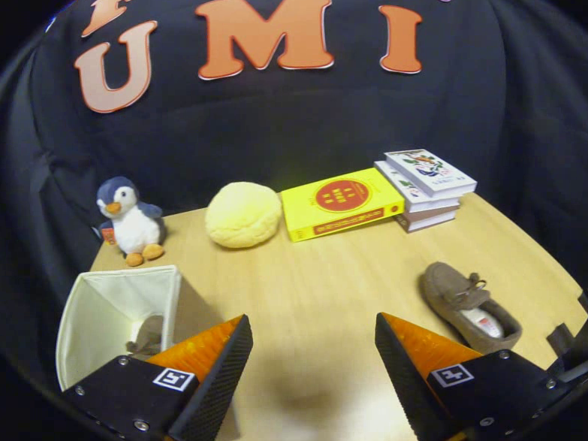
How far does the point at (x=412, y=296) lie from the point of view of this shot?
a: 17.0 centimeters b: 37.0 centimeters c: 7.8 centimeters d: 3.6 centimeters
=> b
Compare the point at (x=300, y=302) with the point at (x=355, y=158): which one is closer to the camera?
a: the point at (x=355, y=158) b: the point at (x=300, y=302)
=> b
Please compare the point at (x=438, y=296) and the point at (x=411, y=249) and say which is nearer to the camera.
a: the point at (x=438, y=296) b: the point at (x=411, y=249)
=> a
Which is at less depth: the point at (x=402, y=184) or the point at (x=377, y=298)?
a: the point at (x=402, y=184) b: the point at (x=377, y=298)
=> b
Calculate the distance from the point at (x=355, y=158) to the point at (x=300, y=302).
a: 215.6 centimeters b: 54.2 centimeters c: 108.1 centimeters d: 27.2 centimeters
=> b
